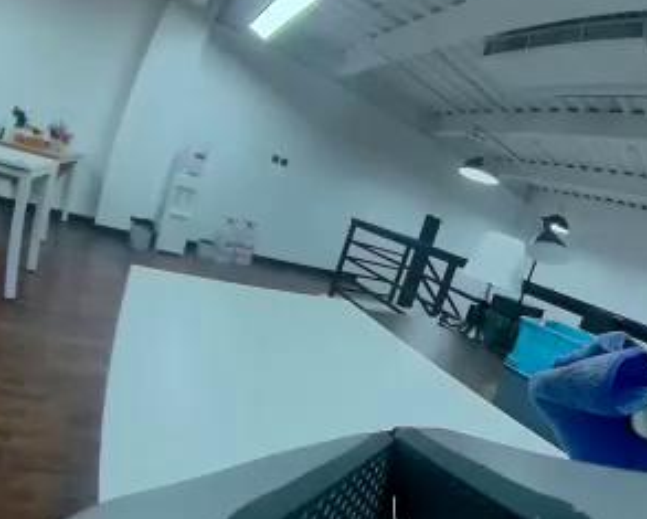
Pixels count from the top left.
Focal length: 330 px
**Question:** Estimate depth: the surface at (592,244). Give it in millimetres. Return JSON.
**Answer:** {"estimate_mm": 4043}

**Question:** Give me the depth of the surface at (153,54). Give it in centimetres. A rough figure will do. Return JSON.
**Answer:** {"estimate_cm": 311}

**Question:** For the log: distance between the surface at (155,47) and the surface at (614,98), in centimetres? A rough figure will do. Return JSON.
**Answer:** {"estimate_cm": 476}

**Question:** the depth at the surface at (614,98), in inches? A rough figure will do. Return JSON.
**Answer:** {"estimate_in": 90}

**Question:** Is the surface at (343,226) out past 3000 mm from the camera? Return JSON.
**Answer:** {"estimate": true}

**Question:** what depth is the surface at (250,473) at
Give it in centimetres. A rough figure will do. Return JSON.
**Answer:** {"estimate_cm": 8}

